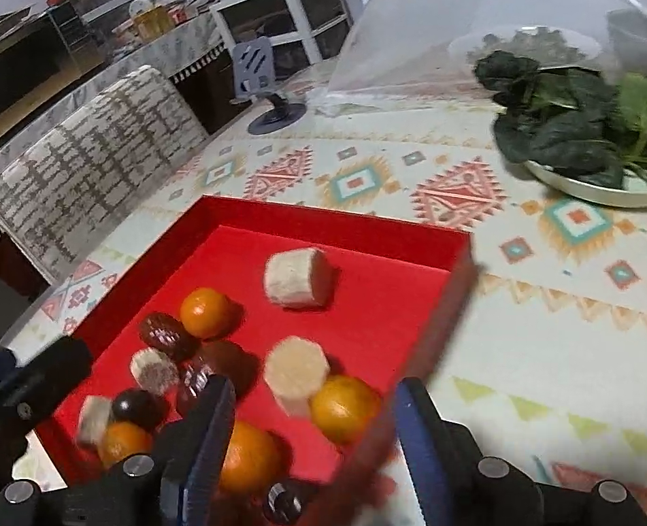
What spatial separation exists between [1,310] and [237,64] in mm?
1492

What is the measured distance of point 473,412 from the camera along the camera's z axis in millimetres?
178

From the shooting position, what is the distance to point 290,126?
484 millimetres

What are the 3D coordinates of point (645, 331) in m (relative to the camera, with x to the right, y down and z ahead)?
(0.170, 0.034, 0.169)

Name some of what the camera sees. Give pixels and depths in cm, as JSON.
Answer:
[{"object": "red tray", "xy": [387, 224], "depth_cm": 24.3}]

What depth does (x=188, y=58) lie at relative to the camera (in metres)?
1.342

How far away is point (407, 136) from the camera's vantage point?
379 mm

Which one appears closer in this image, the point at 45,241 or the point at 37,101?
the point at 45,241

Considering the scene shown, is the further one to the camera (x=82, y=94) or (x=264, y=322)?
(x=82, y=94)

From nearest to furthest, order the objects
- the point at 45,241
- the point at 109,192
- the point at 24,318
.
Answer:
the point at 24,318 < the point at 45,241 < the point at 109,192

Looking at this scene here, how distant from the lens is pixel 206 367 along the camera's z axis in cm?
21.3

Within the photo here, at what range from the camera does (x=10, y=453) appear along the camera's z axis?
0.271 ft

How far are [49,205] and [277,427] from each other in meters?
0.563

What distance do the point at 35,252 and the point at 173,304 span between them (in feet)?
1.354

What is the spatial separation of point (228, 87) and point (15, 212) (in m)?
1.183

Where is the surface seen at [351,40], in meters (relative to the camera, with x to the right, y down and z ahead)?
(0.034, -0.260, 0.439)

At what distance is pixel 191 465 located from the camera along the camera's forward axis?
74mm

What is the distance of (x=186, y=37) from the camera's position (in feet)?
4.308
